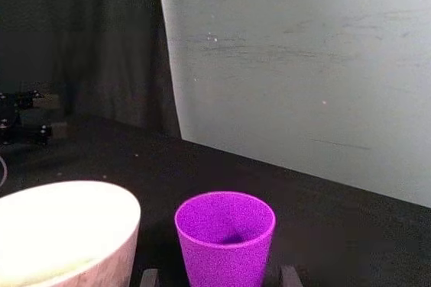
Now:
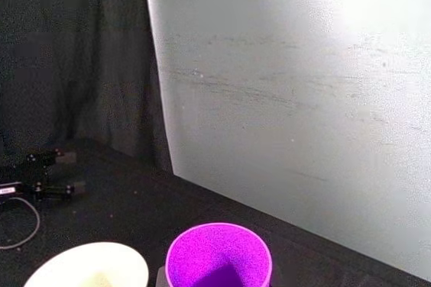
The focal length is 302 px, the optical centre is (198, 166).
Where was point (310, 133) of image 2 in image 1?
[347, 92]
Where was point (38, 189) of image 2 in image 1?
[2, 126]
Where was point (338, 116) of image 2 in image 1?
[384, 65]
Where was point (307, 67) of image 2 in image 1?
[344, 8]
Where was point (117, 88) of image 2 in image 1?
[121, 57]
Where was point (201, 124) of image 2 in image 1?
[215, 96]
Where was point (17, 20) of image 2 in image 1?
out of view
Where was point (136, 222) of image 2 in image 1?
[134, 182]
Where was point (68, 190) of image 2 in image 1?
[43, 130]
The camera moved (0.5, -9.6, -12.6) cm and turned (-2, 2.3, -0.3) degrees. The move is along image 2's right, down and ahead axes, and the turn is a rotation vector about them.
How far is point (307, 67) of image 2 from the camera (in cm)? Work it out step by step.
Match in image 1: (344, 8)
Lens distortion: small
With the camera's turn undone = (344, 8) rotated by (2, -2.3, 0.3) degrees = (333, -2)
Shift in y = -2 - 67 = -69 px
Pixels from centre = -2 - 166 = -168 px
Depth = (focal length * move down - pixels from centre * move ahead) / shift = (302 * (-9.6) - (-168) * (-12.6)) / (-69) = (-2899.2 - 2116.8) / (-69) = -5016 / (-69) = 72.7 cm
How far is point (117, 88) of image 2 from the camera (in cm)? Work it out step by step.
Match in image 1: (121, 57)
Lens distortion: small
With the camera's turn undone = (121, 57) rotated by (2, -2.3, 0.3) degrees = (107, 43)
Shift in y = 43 - 88 = -45 px
Pixels from centre = 43 - 166 = -123 px
Depth = (focal length * move down - pixels from centre * move ahead) / shift = (302 * (-9.6) - (-123) * (-12.6)) / (-45) = (-2899.2 - 1549.8) / (-45) = -4449 / (-45) = 98.9 cm
